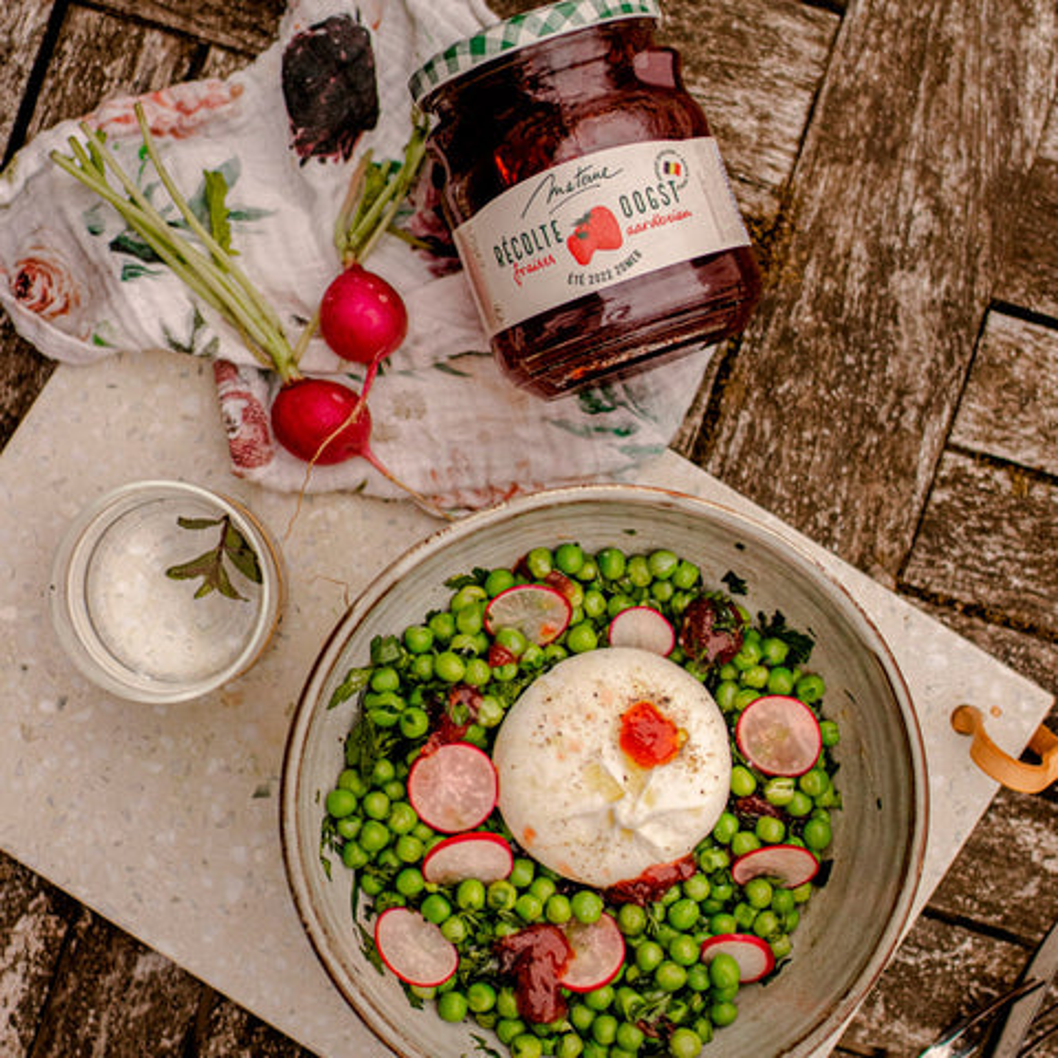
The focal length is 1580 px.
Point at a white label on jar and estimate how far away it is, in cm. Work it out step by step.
Position in the image: (598, 225)
Opposite edges: (468, 274), (726, 179)
Size in the image = √((726 - 468)² + (274 - 179)²) = 275 px
Actual size ≈ 7.8 cm
Distance from the camera = focal length · actual size / size in the image = 1580 · 7.8 / 275 = 44.8 cm
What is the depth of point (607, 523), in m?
0.489
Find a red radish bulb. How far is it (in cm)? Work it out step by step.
Position in the image: (362, 316)
Opposite edges: (344, 272), (380, 358)
Size in the image = √((380 - 344)² + (358 - 272)²) = 93 px
Actual size ≈ 2.9 cm
Distance from the camera = focal length · actual size / size in the image = 1580 · 2.9 / 93 = 49.3 cm
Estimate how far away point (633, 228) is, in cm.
44.3
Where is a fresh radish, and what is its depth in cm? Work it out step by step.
Position in the image: (331, 428)
Opposite edges: (278, 393), (450, 516)
Size in the image = √((450 - 278)² + (516 - 393)²) = 211 px
Actual size ≈ 6.7 cm
Distance from the camera = focal length · actual size / size in the image = 1580 · 6.7 / 211 = 50.2 cm
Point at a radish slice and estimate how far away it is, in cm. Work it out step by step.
Position in the image: (779, 735)
Opposite edges: (743, 713), (816, 759)
Size in the image = √((816 - 743)² + (759 - 713)²) = 86 px
Actual size ≈ 2.7 cm
Distance from the camera = focal length · actual size / size in the image = 1580 · 2.7 / 86 = 49.6 cm
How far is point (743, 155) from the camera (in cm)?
54.3
